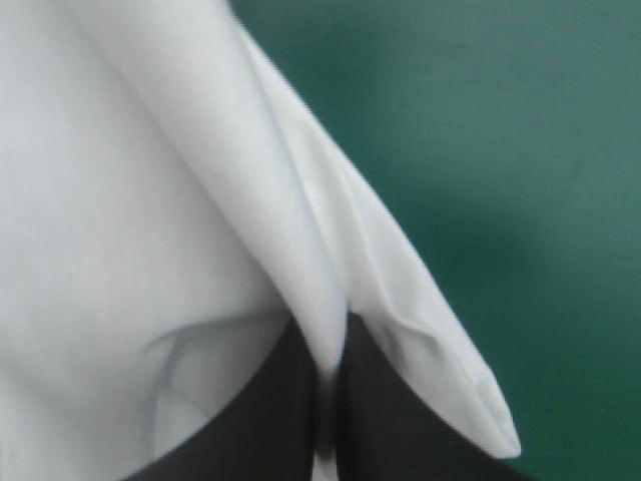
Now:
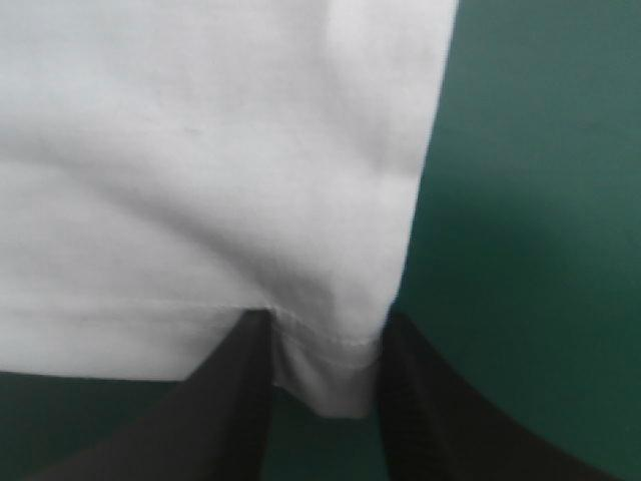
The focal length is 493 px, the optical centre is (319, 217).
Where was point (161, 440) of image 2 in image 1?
on the gripper
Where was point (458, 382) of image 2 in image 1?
on the gripper
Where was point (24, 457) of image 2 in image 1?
out of view
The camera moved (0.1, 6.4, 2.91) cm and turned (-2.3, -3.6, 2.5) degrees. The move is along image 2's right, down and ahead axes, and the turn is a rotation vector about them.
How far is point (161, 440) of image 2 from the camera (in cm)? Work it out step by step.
Match in image 1: it moves with the camera, so can't triangulate
Depth by eye ~ 6.8 cm
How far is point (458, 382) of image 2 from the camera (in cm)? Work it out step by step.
Match in image 1: it moves with the camera, so can't triangulate
Depth by eye ~ 8.7 cm
